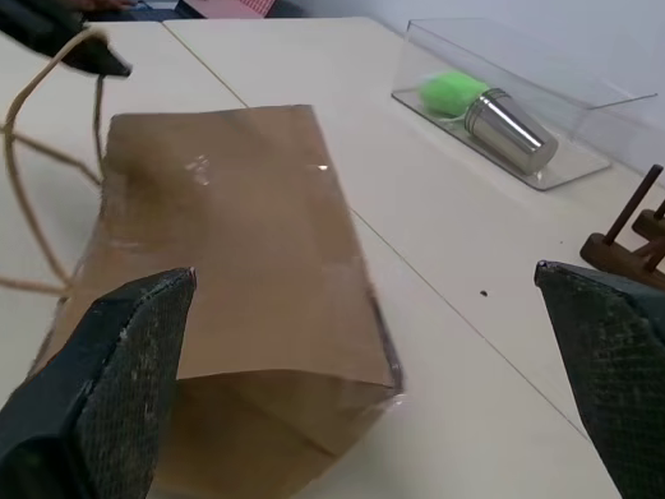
Work out how far point 370,314 is from the camera's viewpoint. A rough figure will do. The camera is 20 cm from point 370,314.
Work out how far point 571,215 is from the camera's viewpoint. A rough figure will do. The camera is 48 cm from point 571,215.
Work out how far point 317,244 is from the camera's viewpoint. A rough figure will do. The camera is 22 cm from point 317,244.
Work out how far point 458,124 is from the camera's viewpoint. A rough figure will do. The camera is 57 cm from point 458,124.
Work out how far point 451,102 is from the camera's viewpoint. A rough figure will do. The camera is 57 cm from point 451,102.
Work out how far point 112,375 is from the camera's viewpoint. A rough figure will do. The camera is 6 cm from point 112,375.
